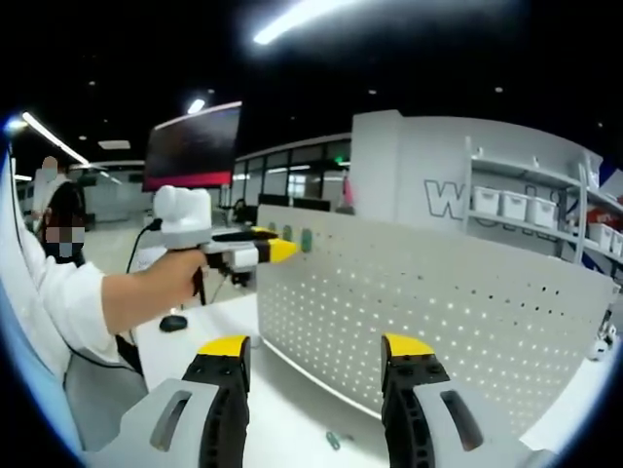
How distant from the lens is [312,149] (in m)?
4.108

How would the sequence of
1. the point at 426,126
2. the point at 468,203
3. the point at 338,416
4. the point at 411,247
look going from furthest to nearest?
the point at 426,126
the point at 468,203
the point at 338,416
the point at 411,247

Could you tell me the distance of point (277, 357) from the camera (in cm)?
46.8

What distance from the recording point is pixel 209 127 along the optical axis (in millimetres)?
654

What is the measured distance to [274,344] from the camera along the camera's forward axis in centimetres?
48.6

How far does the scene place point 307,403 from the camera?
33.0 centimetres

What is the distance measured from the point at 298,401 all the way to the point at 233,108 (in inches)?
36.93

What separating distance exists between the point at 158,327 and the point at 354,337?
582 millimetres

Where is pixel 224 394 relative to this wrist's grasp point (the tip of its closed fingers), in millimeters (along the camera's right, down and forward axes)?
(-45, 1, -73)

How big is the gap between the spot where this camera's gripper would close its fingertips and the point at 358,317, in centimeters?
20.5

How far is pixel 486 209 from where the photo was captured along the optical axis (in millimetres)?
1433

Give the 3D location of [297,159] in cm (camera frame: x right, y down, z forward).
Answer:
(-40.1, -185.4, 440.6)

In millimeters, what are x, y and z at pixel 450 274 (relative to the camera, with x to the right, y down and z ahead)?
(168, 41, 214)

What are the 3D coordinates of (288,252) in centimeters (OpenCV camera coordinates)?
(-3.9, 1.6, 30.4)

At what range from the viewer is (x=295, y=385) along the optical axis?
377 mm

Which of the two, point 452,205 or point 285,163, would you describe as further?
point 285,163

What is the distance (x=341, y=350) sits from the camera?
13.41 inches

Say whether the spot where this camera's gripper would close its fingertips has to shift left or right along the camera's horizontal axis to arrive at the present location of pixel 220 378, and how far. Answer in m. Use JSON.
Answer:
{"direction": "left", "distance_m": 0.049}

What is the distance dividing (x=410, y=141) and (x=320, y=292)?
112.83 inches

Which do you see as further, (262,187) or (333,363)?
(262,187)

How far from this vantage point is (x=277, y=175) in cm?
472.6

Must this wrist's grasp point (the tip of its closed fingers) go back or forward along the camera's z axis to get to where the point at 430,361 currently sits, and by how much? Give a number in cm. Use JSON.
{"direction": "back", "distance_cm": 5.9}

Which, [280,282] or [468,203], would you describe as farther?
[468,203]

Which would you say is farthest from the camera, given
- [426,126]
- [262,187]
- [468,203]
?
[262,187]

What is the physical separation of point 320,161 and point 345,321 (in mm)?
4089

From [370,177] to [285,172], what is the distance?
2.479m

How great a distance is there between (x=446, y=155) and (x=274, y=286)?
8.985 feet
